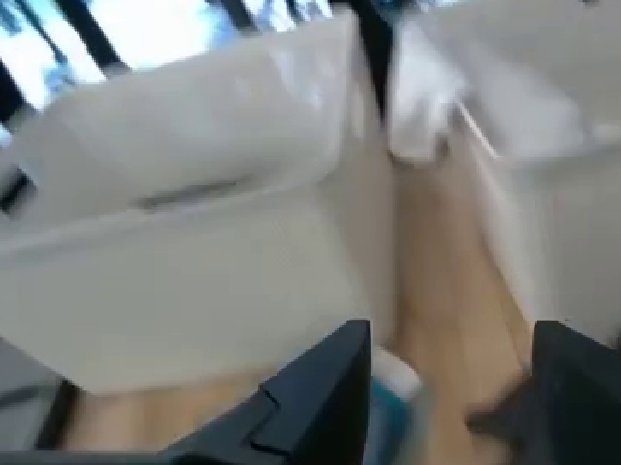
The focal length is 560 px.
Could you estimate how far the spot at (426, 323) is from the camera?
About 52.0 centimeters
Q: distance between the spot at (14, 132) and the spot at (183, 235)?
About 31.0 centimeters
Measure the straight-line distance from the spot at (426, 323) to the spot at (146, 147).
About 41.4 centimeters
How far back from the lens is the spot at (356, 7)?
About 63.7 centimeters
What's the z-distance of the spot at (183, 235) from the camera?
About 41.6 centimeters
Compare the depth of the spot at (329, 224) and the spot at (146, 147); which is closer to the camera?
The spot at (329, 224)
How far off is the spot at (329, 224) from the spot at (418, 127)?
About 12.0 centimeters
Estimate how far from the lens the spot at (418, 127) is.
About 44.8 centimeters
